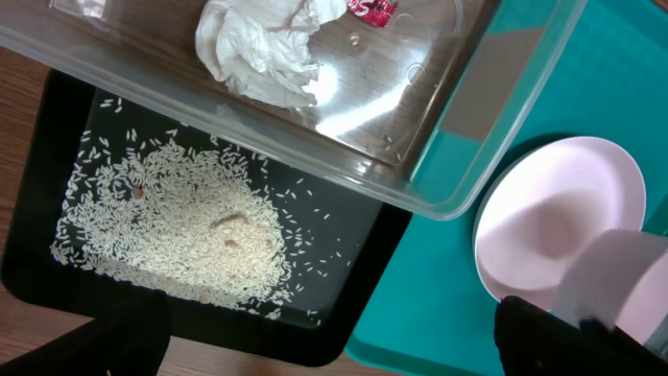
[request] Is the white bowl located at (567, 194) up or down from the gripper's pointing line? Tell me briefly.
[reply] Go down.
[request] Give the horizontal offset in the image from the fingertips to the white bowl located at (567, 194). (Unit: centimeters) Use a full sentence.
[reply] Relative to the jaws, the side-to-side position of the white bowl located at (567, 194) is 23.7 cm to the right.
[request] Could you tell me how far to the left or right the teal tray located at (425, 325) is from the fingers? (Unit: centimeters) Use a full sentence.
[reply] I need to move sideways to line up with the teal tray located at (425, 325), and the move is 9.7 cm to the right.
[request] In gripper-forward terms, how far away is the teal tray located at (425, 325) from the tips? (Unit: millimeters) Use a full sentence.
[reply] The fingertips would come level with the teal tray located at (425, 325) after a forward move of 193 mm.
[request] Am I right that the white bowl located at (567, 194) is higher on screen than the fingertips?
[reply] Yes.
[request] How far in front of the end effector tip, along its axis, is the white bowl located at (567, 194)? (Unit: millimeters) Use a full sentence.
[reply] Counting only the direction the gripper points, the white bowl located at (567, 194) is ahead of the jaw tips by 235 mm.
